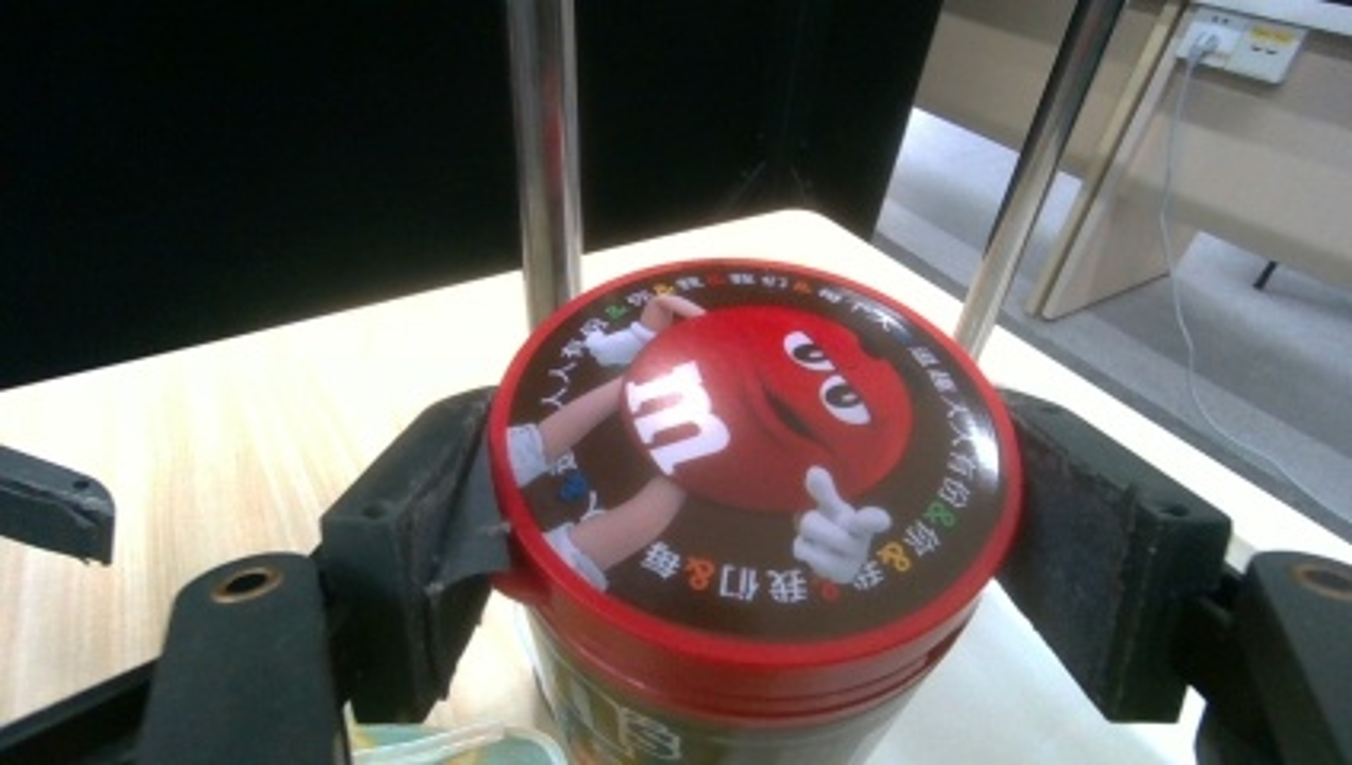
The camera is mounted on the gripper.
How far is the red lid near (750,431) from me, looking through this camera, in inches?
Depth: 3.1 inches.
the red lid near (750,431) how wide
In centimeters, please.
5.8 centimeters, roughly.
